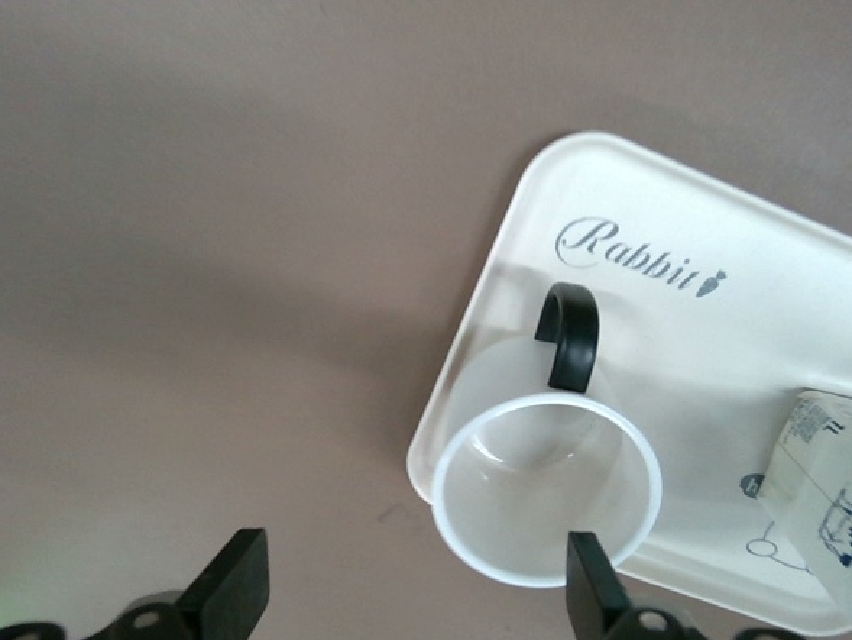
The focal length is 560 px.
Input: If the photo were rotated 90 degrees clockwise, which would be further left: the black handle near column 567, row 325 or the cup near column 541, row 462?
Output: the cup
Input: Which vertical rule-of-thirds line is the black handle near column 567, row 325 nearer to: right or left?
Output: right
